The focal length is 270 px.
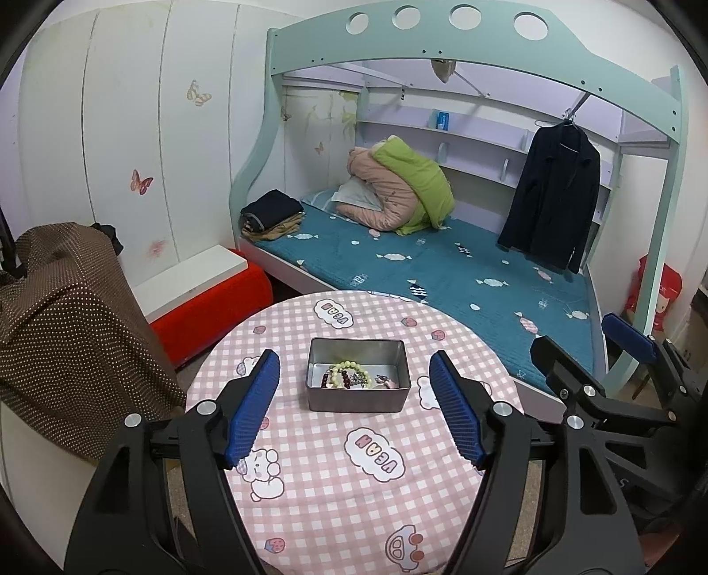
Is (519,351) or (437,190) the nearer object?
(519,351)

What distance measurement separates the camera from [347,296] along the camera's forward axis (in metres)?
0.611

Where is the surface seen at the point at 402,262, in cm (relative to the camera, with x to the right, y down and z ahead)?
(23.4, -10.3, 130.0)

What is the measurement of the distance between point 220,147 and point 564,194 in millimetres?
1877

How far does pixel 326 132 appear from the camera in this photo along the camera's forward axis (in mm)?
1734

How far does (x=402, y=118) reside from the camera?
1730mm

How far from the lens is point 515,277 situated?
1249mm

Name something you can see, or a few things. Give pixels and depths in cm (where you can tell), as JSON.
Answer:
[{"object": "open metal tin", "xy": [357, 402], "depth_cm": 36.1}, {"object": "dark red bead strand", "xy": [346, 379]}, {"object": "round bench", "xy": [354, 487], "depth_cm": 28.2}]

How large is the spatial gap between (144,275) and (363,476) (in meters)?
1.400

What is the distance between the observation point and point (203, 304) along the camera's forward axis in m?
1.116

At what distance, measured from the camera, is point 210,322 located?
1174 millimetres

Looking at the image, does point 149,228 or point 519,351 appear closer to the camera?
point 519,351

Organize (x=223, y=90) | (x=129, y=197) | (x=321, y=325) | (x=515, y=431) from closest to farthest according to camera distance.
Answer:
(x=515, y=431), (x=321, y=325), (x=129, y=197), (x=223, y=90)

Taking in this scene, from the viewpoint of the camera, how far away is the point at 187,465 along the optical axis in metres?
0.051

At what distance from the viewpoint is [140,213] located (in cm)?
98.0

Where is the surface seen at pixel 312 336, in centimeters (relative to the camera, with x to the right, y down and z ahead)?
(-7.9, 9.9, 50.8)

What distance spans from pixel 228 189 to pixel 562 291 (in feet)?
6.319

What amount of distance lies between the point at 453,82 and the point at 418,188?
882 mm
